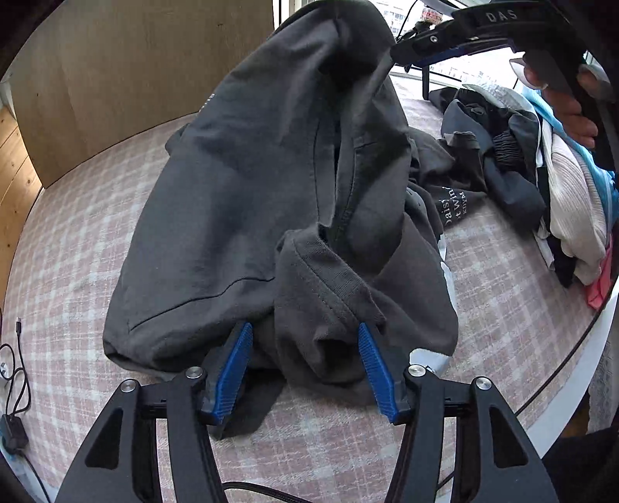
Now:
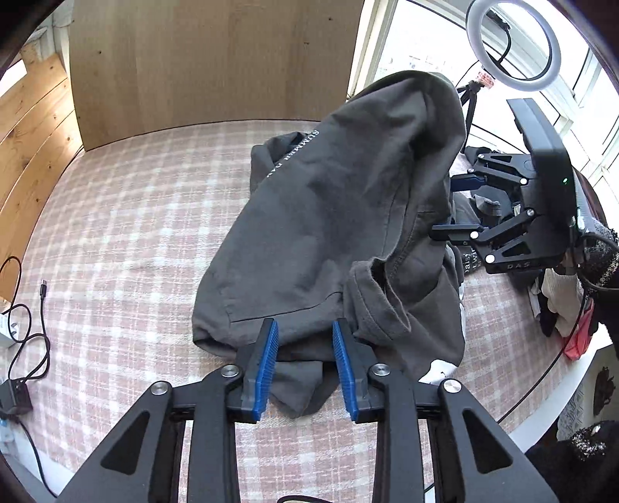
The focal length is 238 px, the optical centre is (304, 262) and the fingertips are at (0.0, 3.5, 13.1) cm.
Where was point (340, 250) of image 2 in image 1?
[256, 219]
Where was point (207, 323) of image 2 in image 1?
[113, 335]
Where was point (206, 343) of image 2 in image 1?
[116, 357]
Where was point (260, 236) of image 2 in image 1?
[162, 223]
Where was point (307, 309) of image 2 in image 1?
[212, 301]
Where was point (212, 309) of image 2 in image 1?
[117, 319]
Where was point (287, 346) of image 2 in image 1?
[195, 350]
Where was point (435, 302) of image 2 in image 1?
[403, 266]
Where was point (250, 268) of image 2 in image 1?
[152, 263]
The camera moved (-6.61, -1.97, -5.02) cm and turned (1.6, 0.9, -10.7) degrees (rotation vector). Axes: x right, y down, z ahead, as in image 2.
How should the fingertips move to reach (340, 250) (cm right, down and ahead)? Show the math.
Same point in image 1: (256, 219)
Lens distortion: small
Without the rotation = (256, 219) rotated by (-1.6, -0.9, 10.7) degrees = (261, 217)
Parallax in x = 261 − 340 = -79 px
Pixels from centre = 261 − 304 = -43 px
Depth = (focal length × move right − pixels from centre × move ahead) / parallax = (238 × (-6.61) − (-43) × (-5.02)) / (-79) = (-1573.18 − 215.86) / (-79) = -1789.04 / (-79) = 22.6 cm
Right of the camera = (x − centre x) × depth / focal length = (340 − 304) × 22.6 / 238 = 3.4 cm
Down from the camera = (y − centre y) × depth / focal length = (250 − 262) × 22.6 / 238 = -1.1 cm
From the fingertips = (right, down, depth) − fingertips = (3.4, -1.1, 22.6) − (0.0, 3.5, 13.1) = (3.4, -4.6, 9.5) cm
Between the fingers? no
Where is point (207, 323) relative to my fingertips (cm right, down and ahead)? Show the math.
Same point in image 1: (113, 335)
Lens distortion: too large to triangulate
Depth ≈ 17.7 cm
Right of the camera ≈ -7.9 cm
Down from the camera ≈ 5.0 cm
From the fingertips = (right, down, depth) − fingertips = (-7.9, 5.0, 17.7) − (0.0, 3.5, 13.1) = (-7.9, 1.5, 4.6) cm
Between the fingers? no
